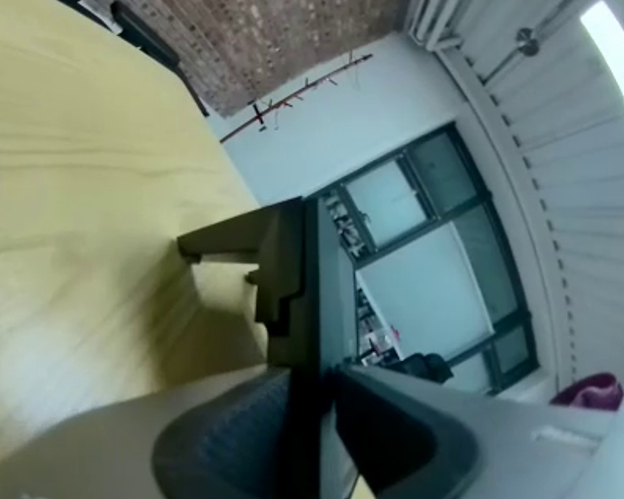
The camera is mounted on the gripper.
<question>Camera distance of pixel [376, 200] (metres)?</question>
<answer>about 2.48 metres</answer>
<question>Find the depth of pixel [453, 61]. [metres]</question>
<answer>about 1.86 metres</answer>
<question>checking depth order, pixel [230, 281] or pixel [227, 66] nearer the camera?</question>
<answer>pixel [230, 281]</answer>
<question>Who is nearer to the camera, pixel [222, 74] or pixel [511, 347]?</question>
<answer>pixel [222, 74]</answer>
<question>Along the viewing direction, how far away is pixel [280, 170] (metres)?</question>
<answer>about 2.27 metres</answer>
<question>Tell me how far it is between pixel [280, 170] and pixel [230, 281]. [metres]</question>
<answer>about 2.24 metres</answer>
